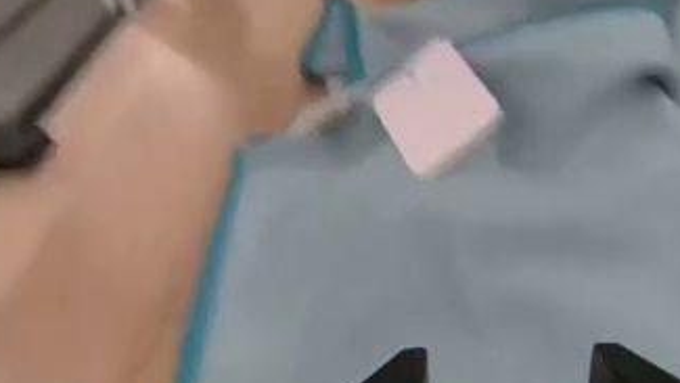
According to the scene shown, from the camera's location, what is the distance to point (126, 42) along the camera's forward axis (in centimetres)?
43.0

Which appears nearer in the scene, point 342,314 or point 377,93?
point 342,314

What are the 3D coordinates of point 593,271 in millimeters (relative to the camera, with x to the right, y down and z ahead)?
(80, 25, 204)

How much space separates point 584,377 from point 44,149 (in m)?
0.277

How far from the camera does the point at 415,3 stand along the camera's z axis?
39.1cm

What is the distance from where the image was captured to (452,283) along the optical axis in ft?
0.707

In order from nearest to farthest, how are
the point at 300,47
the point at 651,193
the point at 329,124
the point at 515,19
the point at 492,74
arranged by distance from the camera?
the point at 651,193
the point at 492,74
the point at 329,124
the point at 515,19
the point at 300,47

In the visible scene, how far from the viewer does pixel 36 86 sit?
40.7 cm

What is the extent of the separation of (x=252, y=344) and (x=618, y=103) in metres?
0.151

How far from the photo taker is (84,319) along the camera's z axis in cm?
25.4

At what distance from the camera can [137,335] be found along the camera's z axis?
0.797ft

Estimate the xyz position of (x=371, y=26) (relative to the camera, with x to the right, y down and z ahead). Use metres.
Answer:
(0.017, -0.080, 0.342)

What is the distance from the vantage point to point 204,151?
1.061ft

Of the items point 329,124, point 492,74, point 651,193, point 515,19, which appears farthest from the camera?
point 515,19

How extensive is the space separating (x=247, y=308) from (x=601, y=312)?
11.9 centimetres

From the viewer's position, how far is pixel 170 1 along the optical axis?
1.530ft

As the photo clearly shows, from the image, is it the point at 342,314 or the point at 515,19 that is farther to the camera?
the point at 515,19

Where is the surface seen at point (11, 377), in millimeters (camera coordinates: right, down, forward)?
(-109, 63, 240)

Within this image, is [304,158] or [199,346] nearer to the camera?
[199,346]

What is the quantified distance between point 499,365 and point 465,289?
28 millimetres

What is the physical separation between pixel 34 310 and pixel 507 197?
0.178 metres

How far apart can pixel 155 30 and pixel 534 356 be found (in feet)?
1.075

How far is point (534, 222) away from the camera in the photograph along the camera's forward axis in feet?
0.724
